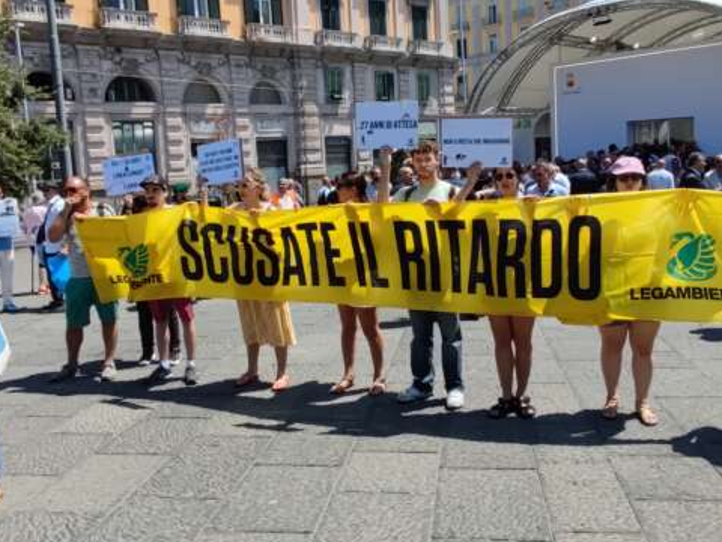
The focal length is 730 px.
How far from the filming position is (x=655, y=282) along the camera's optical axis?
14.2 ft

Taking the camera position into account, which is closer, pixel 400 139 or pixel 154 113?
pixel 400 139

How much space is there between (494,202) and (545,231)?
0.38m

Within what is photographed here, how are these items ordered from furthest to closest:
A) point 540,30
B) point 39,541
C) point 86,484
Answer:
point 540,30, point 86,484, point 39,541

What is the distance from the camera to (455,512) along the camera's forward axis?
3.48 m

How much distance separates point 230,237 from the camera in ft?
18.2

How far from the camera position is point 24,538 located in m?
3.44

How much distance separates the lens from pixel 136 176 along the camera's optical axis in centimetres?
1132

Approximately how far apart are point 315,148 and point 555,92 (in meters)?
13.2

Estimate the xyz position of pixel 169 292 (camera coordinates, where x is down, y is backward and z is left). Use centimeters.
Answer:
(17, -582, 152)

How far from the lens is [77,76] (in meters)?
28.0

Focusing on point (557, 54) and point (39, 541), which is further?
point (557, 54)

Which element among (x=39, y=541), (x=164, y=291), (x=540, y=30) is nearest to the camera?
(x=39, y=541)

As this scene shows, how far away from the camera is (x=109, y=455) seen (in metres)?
4.42

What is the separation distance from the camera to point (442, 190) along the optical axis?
5031 mm

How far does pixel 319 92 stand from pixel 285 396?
31.2m

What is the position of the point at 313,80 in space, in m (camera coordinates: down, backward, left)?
(-9.24, -34.94, 2.26)

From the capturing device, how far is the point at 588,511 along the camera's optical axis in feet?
11.2

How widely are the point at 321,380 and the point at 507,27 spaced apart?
61877 mm

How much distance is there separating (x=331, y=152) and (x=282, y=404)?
104 feet

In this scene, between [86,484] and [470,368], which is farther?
[470,368]

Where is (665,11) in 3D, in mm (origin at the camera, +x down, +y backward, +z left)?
(-10156, -27814, -11914)

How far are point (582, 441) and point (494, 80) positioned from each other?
3043 centimetres
